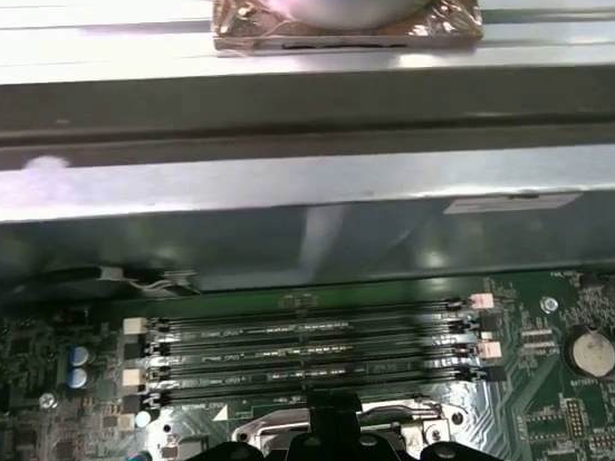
Question: Can you tell how much farther the camera is from point column 370, row 313 than from point column 459, row 454? Report lengths in cm. Leave out the unit.
Answer: 10.3

Question: In terms of distance to the camera, which is greater: point column 207, row 370 or point column 265, row 194?
Answer: point column 207, row 370

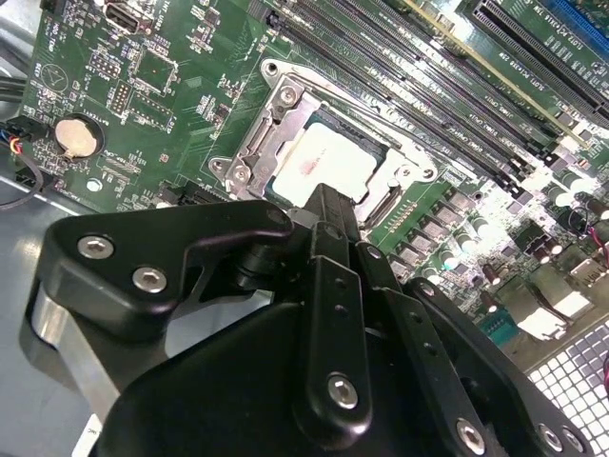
Question: Can you tell how much farther the camera is from point column 276, row 69 than from point column 266, row 359? Report lengths in cm. Leave out the unit.
Answer: 10.2

Question: In terms of distance to the camera, which is greater: point column 261, row 347 or point column 40, row 48?
Answer: point column 40, row 48

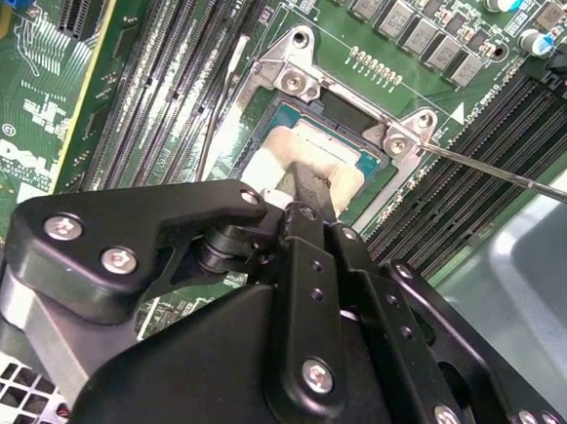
Question: Can you tell how much farther the camera is from point column 14, row 392 than from point column 490, row 207? Report lengths in cm. Leave out the unit.
Answer: 6.3

Question: In terms of distance to the camera, which is greater: point column 369, row 302 or point column 404, row 224?
Answer: point column 404, row 224

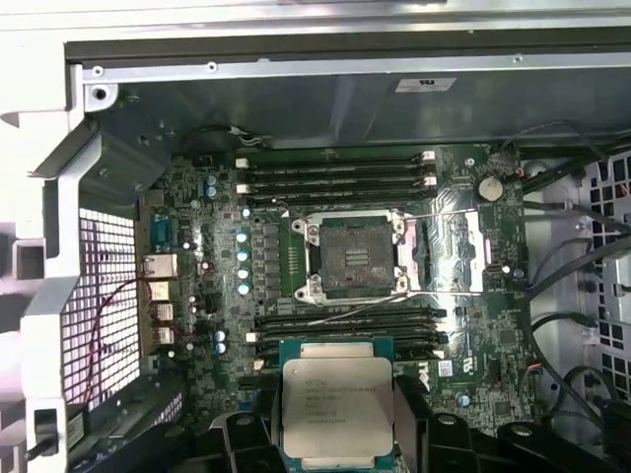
Question: In terms of distance to the camera, which is greater: point column 133, row 211 or point column 265, row 413?
Answer: point column 133, row 211

